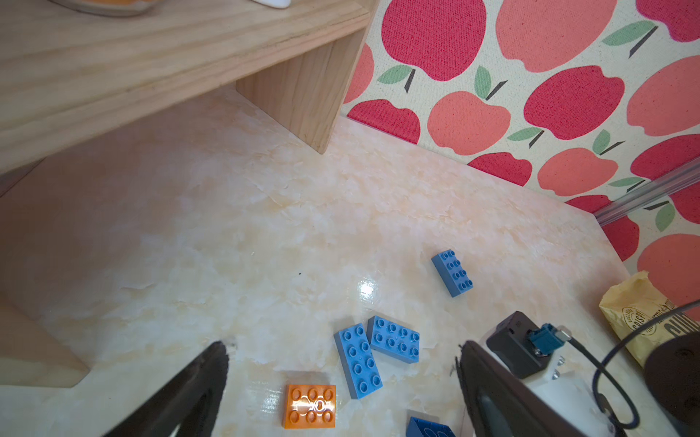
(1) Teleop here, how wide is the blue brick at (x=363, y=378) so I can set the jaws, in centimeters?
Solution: My estimate is 3.4 centimeters.
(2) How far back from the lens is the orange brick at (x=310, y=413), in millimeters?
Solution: It's about 228 millimeters away.
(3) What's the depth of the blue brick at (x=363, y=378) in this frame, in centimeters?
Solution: 26.1 centimeters or so.
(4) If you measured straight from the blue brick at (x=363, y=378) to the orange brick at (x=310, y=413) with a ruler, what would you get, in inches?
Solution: Somewhere around 2.5 inches.
